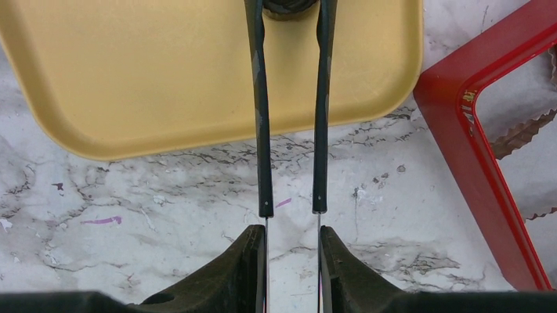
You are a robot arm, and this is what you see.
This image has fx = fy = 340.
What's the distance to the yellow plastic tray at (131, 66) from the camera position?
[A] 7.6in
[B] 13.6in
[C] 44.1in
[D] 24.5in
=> A
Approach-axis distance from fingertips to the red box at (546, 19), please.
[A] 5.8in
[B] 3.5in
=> B
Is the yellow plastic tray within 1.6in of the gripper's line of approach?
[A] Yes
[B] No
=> B
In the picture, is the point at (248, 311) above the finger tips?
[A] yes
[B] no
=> B
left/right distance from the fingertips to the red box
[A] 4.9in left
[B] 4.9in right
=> B
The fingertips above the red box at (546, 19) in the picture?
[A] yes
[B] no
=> B
